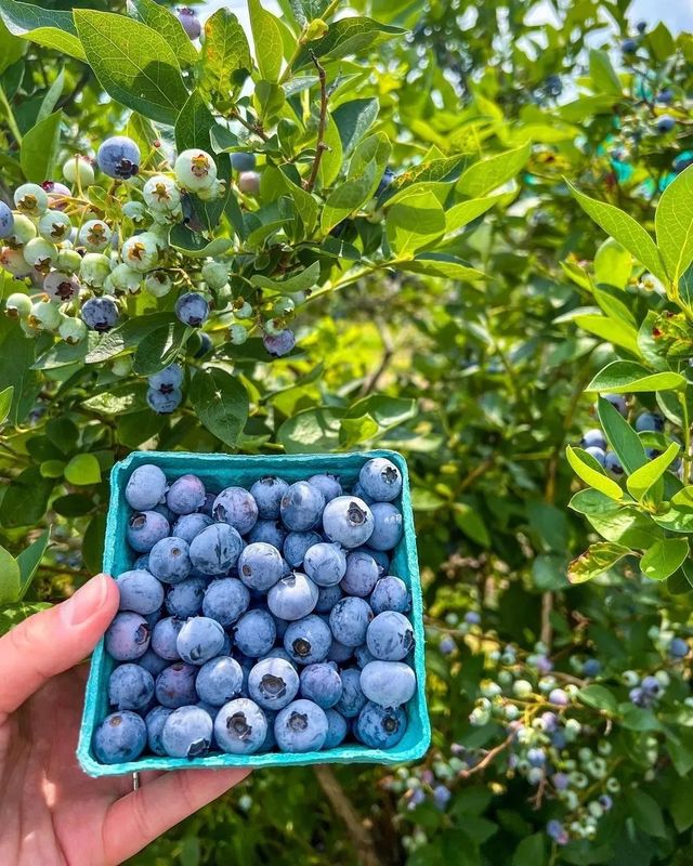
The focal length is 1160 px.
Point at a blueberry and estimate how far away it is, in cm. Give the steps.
Location: (120, 737)
Edges: (97, 759), (141, 718)
Size in the image = √((141 − 97)² + (759 − 718)²) = 60 px
True size ≈ 1.9 cm
Distance = focal length × true size / size in the image = 1160 × 1.9 / 60 = 36.7 cm
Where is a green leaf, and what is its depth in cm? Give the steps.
Location: (133, 64)
Edges: (80, 9), (178, 113)
Size in the image = √((178 − 80)² + (113 − 9)²) = 143 px
True size ≈ 5.0 cm
Distance = focal length × true size / size in the image = 1160 × 5.0 / 143 = 40.6 cm
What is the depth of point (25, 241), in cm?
41.7
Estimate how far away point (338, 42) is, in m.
0.412
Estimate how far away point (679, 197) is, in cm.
40.1
